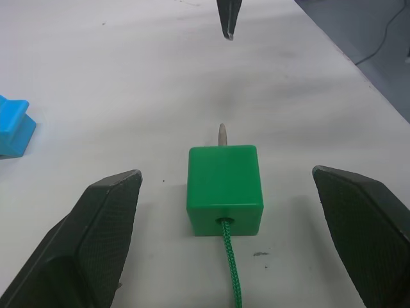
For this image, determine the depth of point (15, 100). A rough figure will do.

15 cm or so.

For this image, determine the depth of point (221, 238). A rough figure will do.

11 cm or so.

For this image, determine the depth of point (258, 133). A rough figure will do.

15 cm or so.

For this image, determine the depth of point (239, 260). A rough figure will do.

10 cm or so.

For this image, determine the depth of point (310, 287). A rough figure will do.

9 cm or so.

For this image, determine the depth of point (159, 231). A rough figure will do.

11 cm or so.

